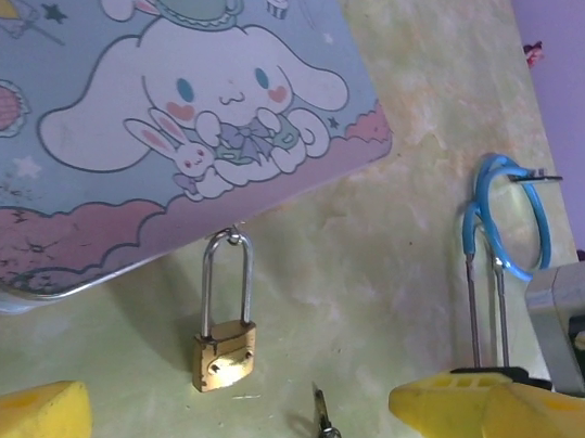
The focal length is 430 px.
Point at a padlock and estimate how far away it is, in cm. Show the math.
Position in the image: (224, 347)
Edge pixels: (202, 308), (249, 312)
Apparent size = sqrt((249 - 202)^2 + (312 - 308)^2) = 47 px
Real size ≈ 2.2 cm
Distance from the camera = focal length * real size / apparent size = 430 * 2.2 / 47 = 20.1 cm
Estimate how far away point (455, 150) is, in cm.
39.4
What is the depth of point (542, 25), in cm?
61.2
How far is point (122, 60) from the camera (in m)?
0.13
